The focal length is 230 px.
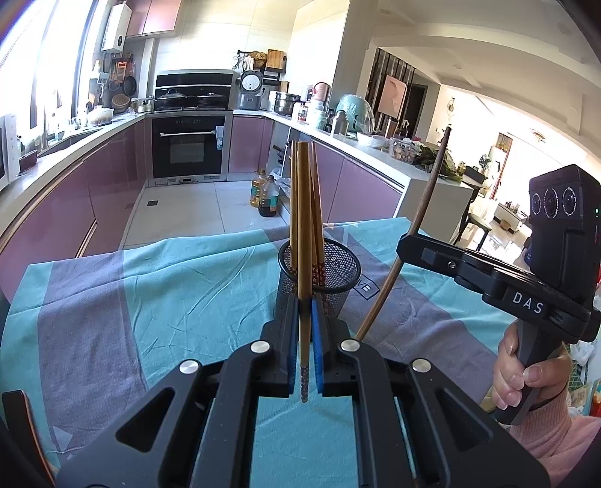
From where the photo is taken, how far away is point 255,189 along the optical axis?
1.973 metres

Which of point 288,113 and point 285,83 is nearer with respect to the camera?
point 288,113

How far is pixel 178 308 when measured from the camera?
249mm

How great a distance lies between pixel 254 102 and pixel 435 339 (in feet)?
8.578

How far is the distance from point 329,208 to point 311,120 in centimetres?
81.8

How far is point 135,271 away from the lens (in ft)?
0.869

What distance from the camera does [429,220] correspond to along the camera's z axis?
942mm

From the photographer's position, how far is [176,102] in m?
1.813

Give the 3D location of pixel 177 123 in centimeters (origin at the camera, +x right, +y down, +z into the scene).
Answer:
(-126.8, -119.7, 184.0)

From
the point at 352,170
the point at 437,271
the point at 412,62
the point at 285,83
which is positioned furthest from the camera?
the point at 412,62

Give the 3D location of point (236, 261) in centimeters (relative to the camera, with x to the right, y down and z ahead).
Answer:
(-10.0, 2.7, 33.6)

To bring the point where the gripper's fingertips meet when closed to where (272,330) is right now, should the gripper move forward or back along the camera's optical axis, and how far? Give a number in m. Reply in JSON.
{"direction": "back", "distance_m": 0.042}

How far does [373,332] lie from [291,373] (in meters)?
0.242

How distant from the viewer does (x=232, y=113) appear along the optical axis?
6.587 ft

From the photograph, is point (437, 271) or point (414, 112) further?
point (414, 112)

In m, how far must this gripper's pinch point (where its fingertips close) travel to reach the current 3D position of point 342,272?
0.122

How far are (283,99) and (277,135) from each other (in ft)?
1.234

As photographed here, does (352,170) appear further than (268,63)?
No

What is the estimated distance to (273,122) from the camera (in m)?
2.032

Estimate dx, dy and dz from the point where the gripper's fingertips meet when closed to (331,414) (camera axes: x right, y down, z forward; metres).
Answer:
(0.028, 0.137, 0.052)

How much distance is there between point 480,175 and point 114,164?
3557 millimetres

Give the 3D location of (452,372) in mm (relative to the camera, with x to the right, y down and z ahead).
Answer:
(202, 176, 228)

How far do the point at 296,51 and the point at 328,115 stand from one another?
1441mm

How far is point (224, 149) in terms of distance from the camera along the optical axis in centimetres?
221.7

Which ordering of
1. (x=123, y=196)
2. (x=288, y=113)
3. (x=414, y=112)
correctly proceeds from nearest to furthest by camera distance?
(x=123, y=196), (x=288, y=113), (x=414, y=112)

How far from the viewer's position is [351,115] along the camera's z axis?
1.486 m

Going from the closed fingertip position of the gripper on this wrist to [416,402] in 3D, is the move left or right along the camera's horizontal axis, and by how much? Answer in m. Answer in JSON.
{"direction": "right", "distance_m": 0.034}
